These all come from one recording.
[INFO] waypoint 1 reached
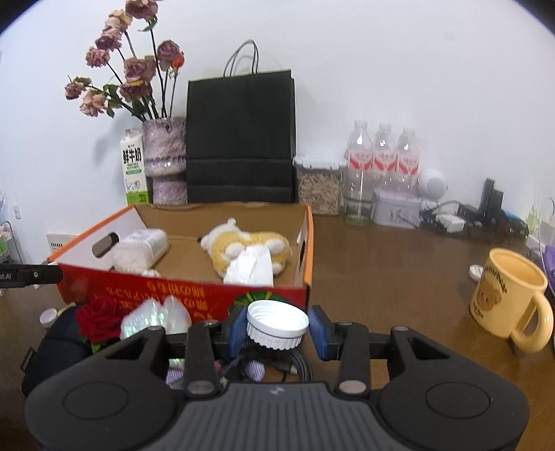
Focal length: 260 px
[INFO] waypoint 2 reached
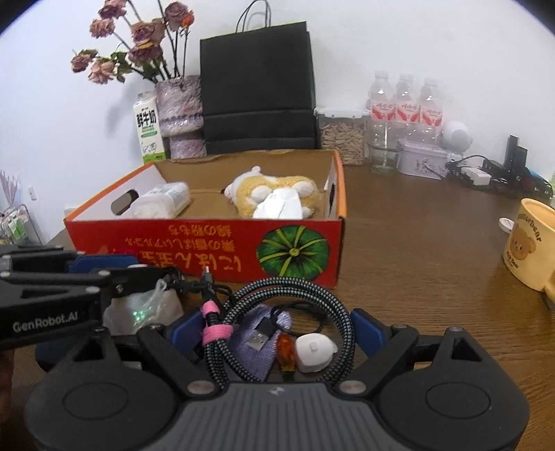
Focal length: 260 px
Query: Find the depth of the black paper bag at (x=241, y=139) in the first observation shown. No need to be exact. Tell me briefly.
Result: Close to 528 mm.
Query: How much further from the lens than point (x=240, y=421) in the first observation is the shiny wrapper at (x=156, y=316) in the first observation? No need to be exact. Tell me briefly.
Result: 131 mm behind.
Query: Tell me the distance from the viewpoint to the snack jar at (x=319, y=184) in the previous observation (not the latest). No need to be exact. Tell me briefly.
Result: About 548 mm.
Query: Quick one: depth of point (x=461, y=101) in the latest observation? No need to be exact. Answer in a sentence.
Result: The depth is 449 mm.
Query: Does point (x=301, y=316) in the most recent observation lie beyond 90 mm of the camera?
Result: yes
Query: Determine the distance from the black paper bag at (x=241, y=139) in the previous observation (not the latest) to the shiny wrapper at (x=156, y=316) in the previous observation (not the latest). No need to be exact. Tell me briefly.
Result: About 459 mm apart.
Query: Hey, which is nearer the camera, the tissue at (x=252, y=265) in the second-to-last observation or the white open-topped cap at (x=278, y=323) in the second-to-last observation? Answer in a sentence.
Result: The white open-topped cap is nearer the lens.
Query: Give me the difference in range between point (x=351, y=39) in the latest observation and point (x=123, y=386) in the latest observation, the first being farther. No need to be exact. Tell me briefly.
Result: Approximately 392 mm.
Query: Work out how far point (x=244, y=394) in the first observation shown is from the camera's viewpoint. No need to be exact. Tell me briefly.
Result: Estimated at 53 mm.
